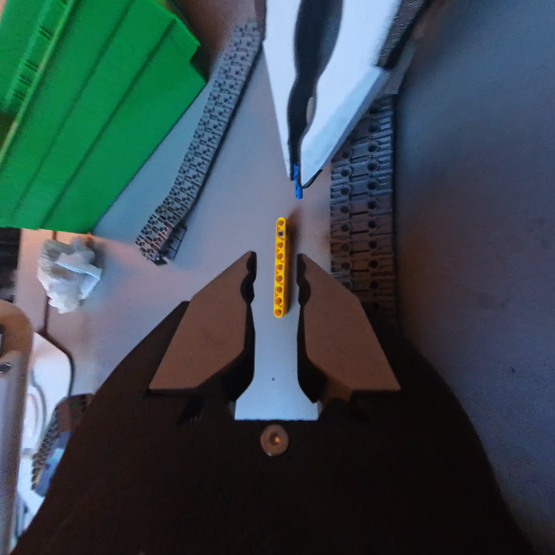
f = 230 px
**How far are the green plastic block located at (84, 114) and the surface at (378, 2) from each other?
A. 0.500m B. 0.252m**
B. 0.252m

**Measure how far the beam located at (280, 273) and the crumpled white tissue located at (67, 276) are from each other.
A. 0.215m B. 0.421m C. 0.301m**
C. 0.301m

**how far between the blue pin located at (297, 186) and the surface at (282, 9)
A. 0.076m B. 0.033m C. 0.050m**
A. 0.076m

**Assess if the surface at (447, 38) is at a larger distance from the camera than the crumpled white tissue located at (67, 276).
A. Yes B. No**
B. No

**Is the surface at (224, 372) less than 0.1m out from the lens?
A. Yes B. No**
A. Yes

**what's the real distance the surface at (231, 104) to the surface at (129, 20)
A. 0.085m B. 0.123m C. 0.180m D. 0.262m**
A. 0.085m

